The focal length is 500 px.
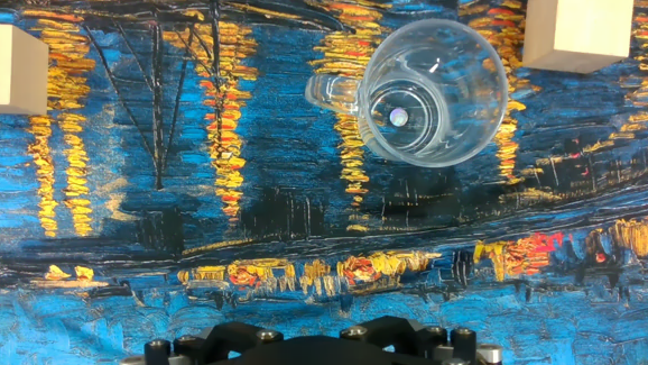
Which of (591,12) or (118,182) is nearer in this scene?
(591,12)

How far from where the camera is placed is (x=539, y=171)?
0.45 m

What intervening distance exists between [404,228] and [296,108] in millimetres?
143

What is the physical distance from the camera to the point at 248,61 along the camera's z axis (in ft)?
1.46

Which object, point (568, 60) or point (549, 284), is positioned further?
point (549, 284)

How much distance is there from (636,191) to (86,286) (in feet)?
1.62

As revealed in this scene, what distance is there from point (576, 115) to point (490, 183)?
97 mm

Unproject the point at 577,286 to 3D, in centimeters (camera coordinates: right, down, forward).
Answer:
(22.6, 9.3, 45.5)

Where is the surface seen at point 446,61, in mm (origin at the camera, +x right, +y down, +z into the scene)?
(95, -94, 399)

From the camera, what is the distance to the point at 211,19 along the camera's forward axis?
0.44 m

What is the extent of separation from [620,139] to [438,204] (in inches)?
6.75

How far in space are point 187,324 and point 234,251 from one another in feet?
0.25

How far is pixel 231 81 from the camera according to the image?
0.45 meters

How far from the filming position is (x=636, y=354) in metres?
0.46

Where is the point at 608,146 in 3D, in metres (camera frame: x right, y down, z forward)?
(0.252, -0.032, 0.457)

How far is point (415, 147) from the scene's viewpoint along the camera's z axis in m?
0.45

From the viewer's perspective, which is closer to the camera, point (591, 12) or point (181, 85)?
point (591, 12)

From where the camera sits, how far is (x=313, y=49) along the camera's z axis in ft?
1.47

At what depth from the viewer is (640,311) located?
45.7 centimetres

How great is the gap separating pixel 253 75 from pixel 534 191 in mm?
266

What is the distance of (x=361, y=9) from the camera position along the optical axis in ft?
1.47
